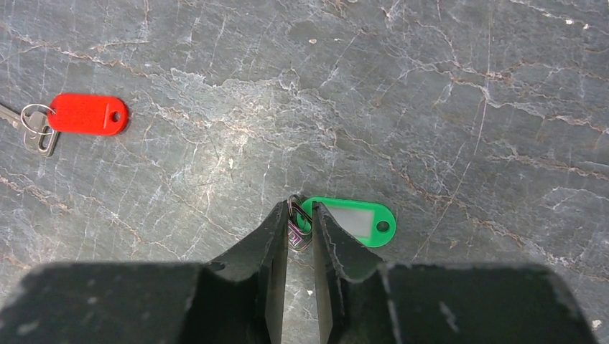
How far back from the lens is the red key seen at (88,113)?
about 17.2 cm
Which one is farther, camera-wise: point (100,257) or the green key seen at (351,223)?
point (100,257)
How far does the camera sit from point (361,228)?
about 15.4 cm
